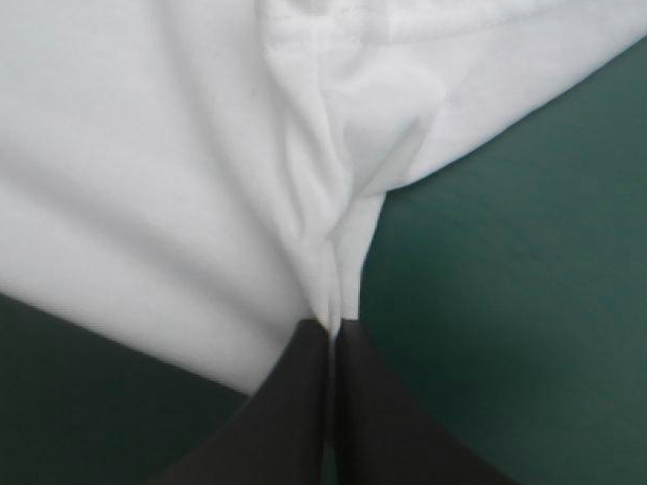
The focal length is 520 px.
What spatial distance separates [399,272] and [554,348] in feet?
0.161

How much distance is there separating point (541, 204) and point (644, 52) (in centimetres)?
5.3

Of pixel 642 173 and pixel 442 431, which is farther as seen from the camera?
pixel 642 173

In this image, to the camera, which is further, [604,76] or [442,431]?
[604,76]

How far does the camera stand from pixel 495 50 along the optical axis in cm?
14.9

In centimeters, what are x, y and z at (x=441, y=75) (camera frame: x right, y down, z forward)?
(3.4, -4.8, 14.8)

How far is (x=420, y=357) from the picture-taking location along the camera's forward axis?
158 millimetres

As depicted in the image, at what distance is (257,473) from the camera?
2.54 inches

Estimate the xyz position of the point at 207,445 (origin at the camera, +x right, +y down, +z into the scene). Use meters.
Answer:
(-0.016, 0.027, 0.073)

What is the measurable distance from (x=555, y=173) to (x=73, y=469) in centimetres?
17.5

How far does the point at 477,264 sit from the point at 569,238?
0.088 feet

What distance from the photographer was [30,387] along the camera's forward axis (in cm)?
17.3

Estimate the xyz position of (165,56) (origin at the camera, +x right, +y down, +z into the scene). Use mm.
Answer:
(-47, -56, 156)

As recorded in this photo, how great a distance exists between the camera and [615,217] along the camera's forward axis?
0.151 m

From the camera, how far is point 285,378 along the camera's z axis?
9.2cm

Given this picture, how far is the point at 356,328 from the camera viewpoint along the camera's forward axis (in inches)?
4.46

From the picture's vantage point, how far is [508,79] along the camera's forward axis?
149mm

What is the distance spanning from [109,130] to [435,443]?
12.9 centimetres

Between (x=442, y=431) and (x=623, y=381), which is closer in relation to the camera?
(x=442, y=431)

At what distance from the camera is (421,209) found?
0.517 ft

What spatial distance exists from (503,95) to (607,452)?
0.106m
